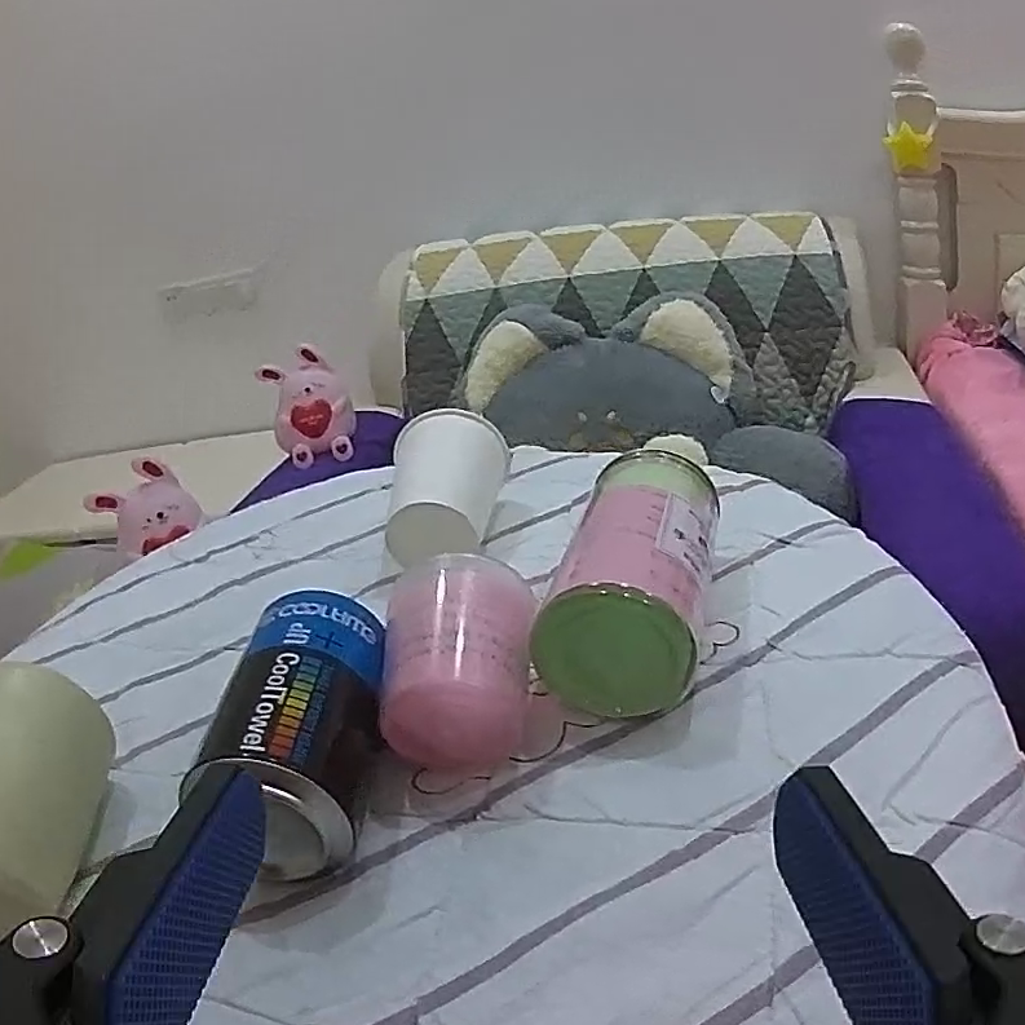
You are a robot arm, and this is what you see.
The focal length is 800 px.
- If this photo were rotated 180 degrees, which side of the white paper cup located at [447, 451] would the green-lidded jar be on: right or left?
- Left
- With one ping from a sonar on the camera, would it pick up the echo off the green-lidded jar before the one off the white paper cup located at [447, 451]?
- Yes
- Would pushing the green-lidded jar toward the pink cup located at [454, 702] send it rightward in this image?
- No
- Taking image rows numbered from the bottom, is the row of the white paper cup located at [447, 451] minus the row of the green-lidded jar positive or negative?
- Positive
